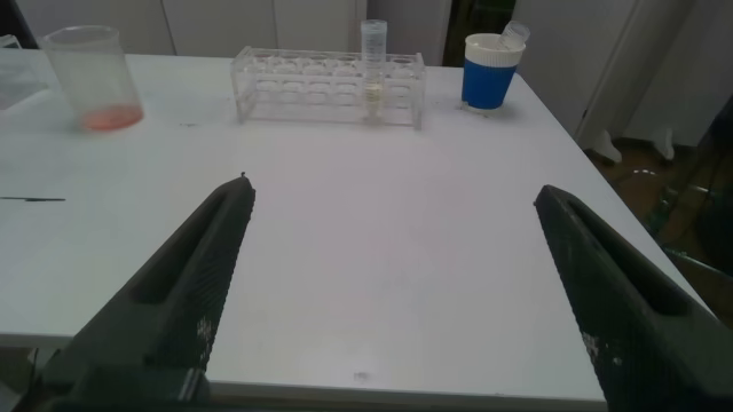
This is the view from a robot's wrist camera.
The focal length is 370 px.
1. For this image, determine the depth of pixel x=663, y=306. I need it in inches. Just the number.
3.0
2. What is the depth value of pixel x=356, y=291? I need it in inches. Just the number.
11.1
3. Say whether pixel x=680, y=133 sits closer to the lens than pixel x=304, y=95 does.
No.
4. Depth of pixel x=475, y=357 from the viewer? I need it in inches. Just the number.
9.6
